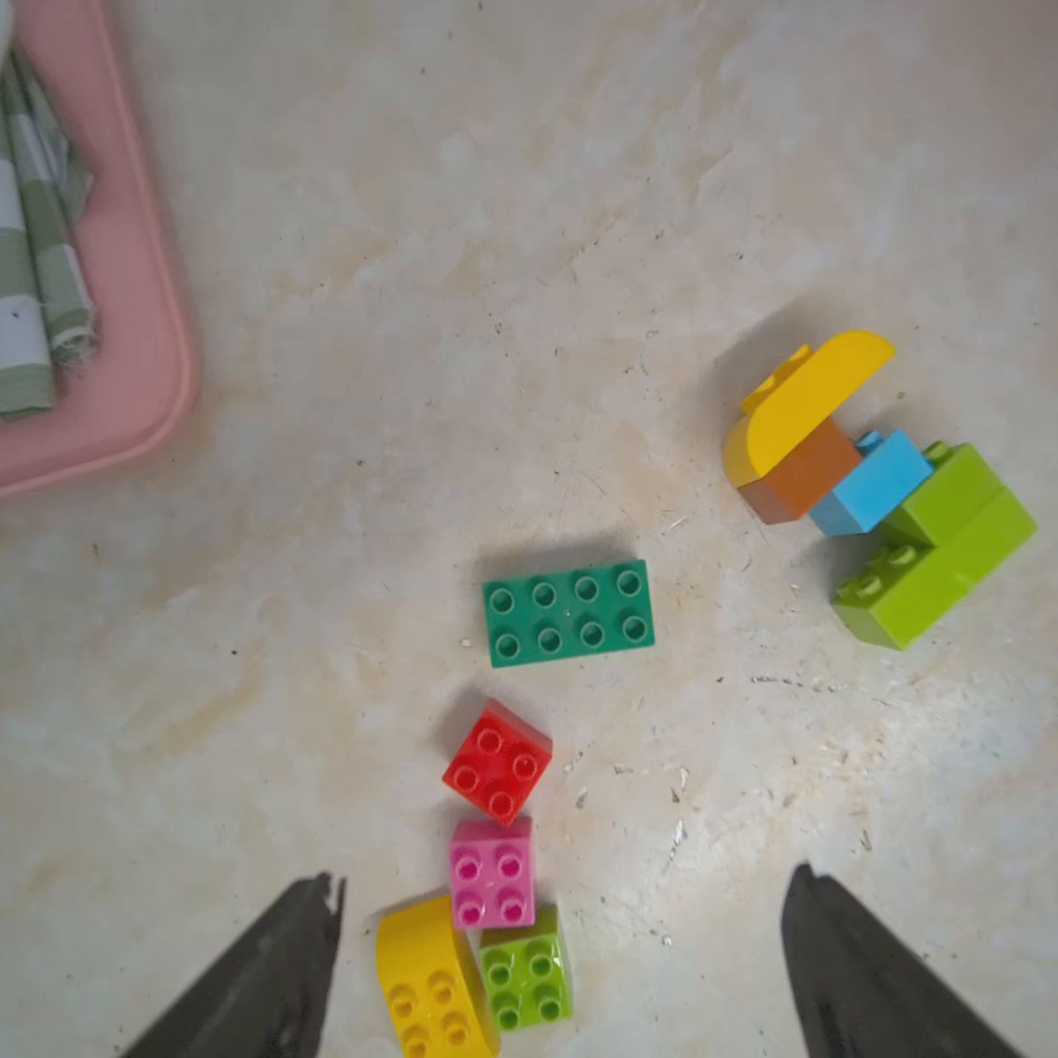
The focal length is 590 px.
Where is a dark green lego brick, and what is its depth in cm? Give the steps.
Pixel: (581, 611)
Opposite edges: (487, 626), (650, 602)
Size in pixels = √((650 - 487)² + (626 - 602)²) = 165 px
Physical size ≈ 6.2 cm
Depth = focal length × physical size / size in pixels = 590 × 6.2 / 165 = 22.2 cm
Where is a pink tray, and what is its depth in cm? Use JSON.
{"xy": [129, 398], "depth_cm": 23.6}
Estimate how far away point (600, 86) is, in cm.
23.4
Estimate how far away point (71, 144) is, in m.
0.229
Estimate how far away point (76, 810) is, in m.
0.243
